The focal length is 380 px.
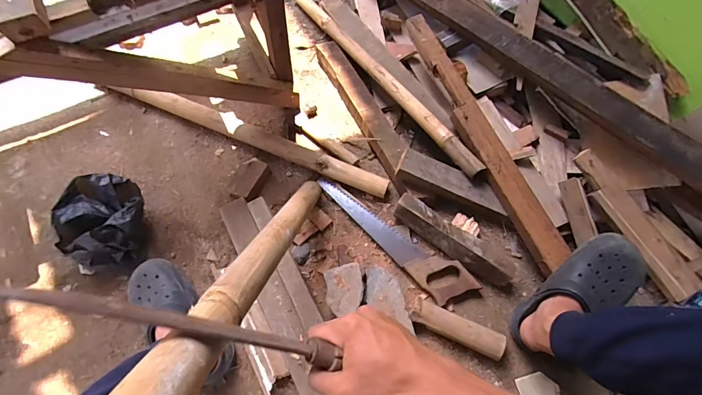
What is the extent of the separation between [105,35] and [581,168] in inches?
37.14

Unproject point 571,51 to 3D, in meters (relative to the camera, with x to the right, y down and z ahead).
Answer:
(0.541, -0.358, 0.932)

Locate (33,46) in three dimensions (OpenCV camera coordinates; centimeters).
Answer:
(-46.2, -22.0, 55.4)

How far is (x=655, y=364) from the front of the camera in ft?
1.45

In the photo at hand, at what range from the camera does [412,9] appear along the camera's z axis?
3.370 feet

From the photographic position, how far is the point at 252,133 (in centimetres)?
91.1

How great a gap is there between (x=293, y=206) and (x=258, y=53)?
460 millimetres

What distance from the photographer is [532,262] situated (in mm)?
823

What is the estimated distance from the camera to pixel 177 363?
10.57 inches

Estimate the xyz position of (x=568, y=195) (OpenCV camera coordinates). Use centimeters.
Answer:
(46.0, -0.5, 80.5)

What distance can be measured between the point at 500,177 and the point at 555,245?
0.575 ft

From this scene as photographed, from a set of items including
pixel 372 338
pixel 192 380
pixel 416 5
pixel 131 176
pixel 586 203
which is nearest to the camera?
pixel 192 380

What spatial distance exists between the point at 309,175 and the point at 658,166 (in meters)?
0.74

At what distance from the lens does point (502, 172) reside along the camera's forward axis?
817mm

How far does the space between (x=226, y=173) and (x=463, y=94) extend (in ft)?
1.94

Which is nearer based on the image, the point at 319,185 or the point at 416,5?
the point at 319,185

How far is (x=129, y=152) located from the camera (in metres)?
0.95

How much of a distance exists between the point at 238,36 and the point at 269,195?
19.85 inches

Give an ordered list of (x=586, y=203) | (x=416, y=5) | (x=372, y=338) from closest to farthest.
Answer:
(x=372, y=338)
(x=586, y=203)
(x=416, y=5)

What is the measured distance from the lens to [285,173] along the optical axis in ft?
3.03

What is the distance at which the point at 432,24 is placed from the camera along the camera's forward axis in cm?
99.2

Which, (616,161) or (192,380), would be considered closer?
(192,380)

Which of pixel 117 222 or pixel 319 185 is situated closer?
pixel 117 222
